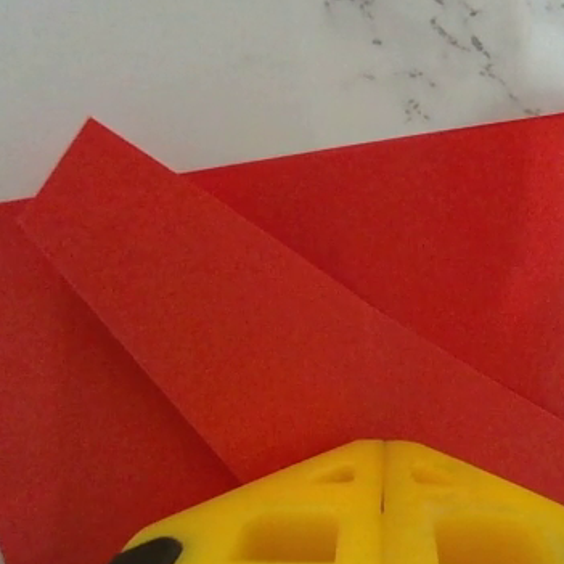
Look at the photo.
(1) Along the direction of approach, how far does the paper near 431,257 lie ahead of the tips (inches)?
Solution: 0.5in.
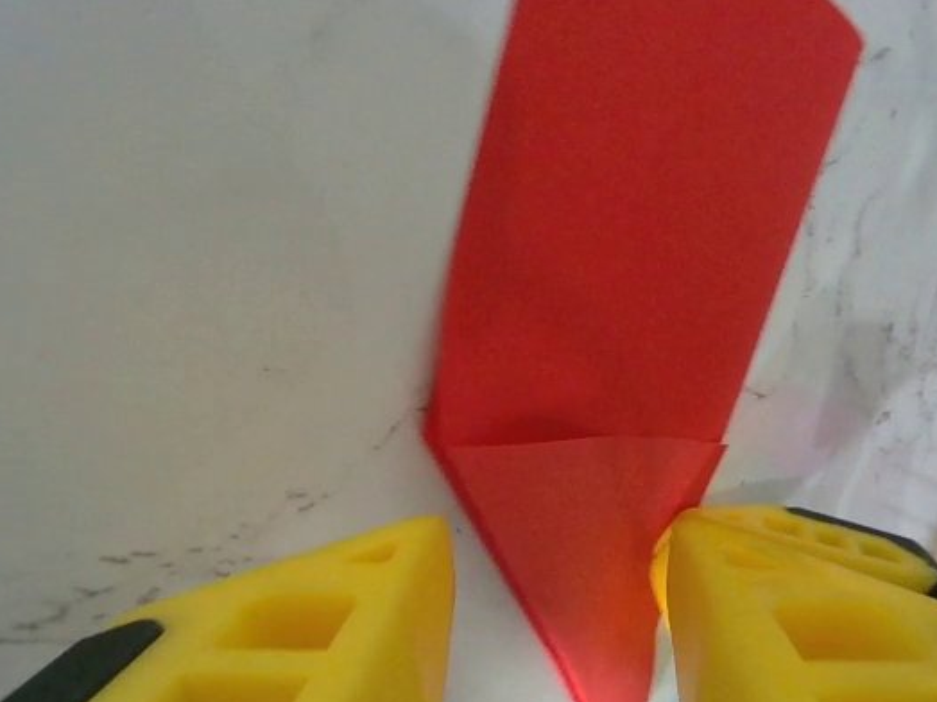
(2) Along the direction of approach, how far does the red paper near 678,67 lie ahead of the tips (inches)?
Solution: 2.7in.
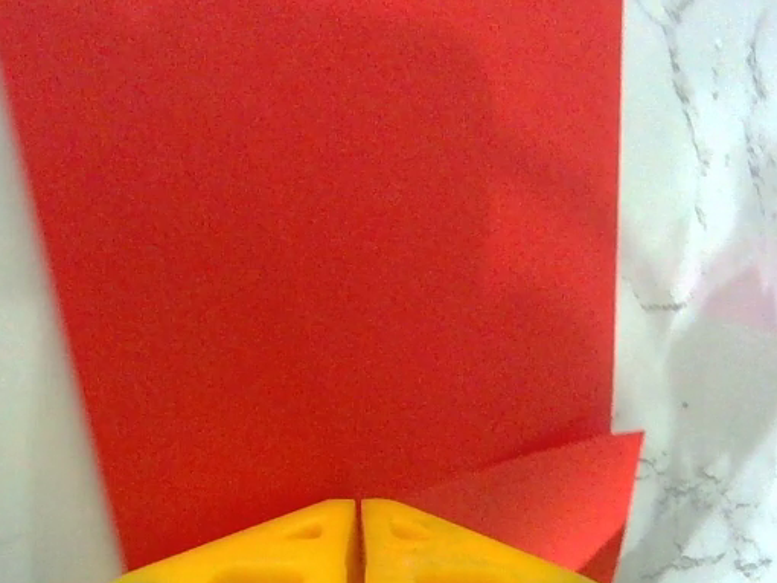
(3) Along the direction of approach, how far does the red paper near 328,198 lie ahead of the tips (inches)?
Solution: 0.5in.
